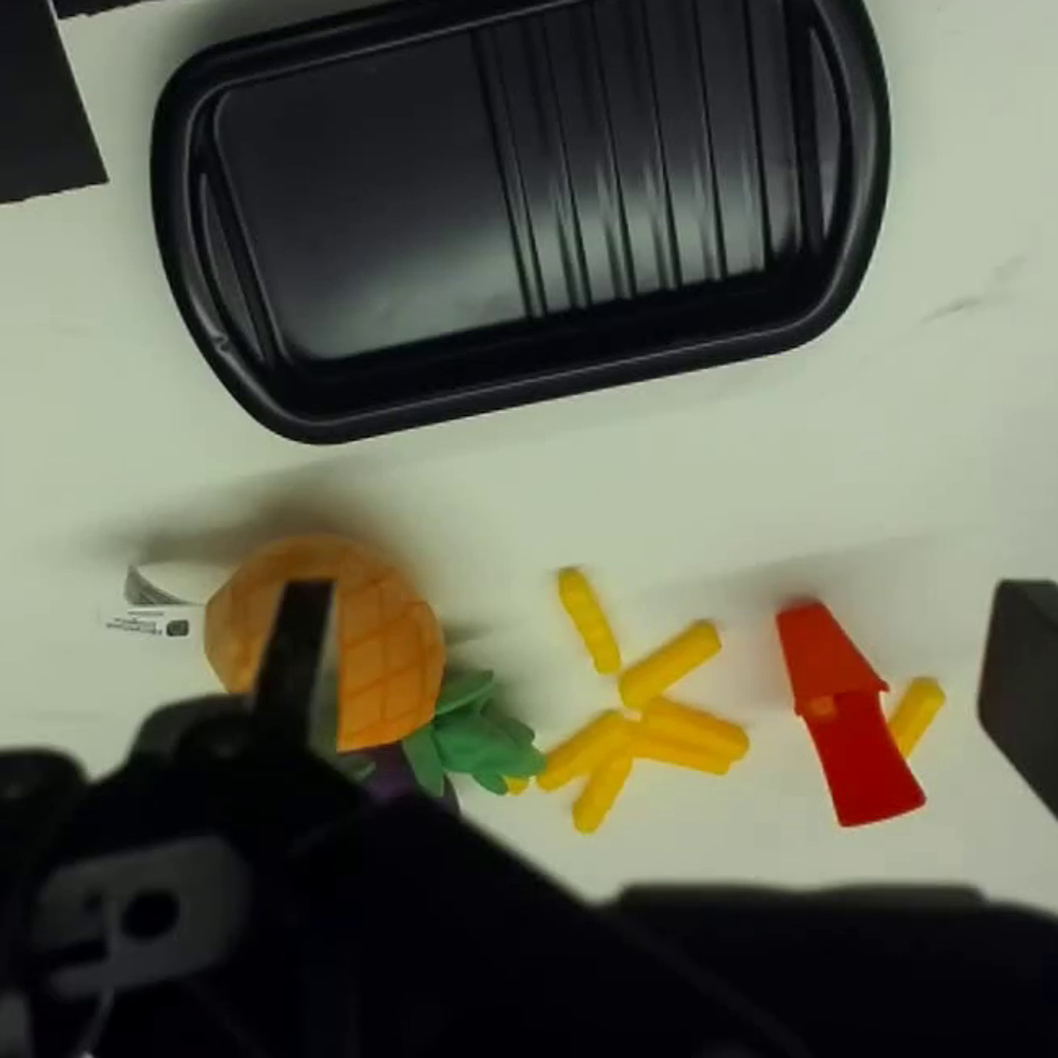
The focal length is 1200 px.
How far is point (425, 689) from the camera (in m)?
0.492
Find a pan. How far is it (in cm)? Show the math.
Pixel: (374, 191)
Edges: (169, 277), (886, 103)
Size in the image = √((886 − 169)² + (277 − 103)²) = 738 px
True size ≈ 25.7 cm
Depth = focal length × true size / size in the image = 1200 × 25.7 / 738 = 41.8 cm
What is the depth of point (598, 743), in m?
0.569
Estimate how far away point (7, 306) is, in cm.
47.5
